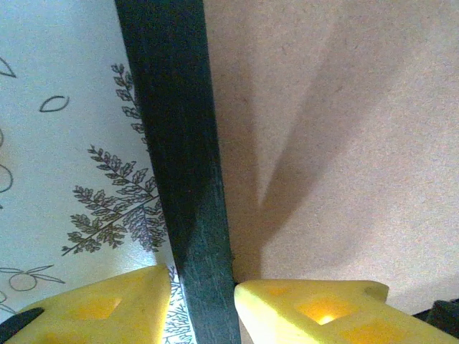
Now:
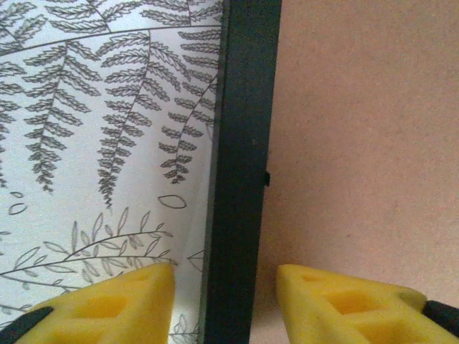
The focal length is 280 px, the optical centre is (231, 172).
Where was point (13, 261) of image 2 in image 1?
out of view
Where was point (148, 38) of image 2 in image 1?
out of view
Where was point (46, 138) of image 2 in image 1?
out of view
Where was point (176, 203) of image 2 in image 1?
moved
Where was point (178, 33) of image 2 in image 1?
out of view
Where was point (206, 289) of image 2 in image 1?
moved
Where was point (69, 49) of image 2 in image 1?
out of view
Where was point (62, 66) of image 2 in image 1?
out of view
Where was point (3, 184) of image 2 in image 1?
out of view
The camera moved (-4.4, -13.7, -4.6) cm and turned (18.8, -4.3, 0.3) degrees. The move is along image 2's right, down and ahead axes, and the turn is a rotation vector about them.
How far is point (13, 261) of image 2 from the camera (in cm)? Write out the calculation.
Same point in image 1: out of view, so can't triangulate
Estimated depth ≈ 8.5 cm
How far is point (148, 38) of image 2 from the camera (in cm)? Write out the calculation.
Same point in image 1: out of view, so can't triangulate
Estimated depth ≈ 8.7 cm
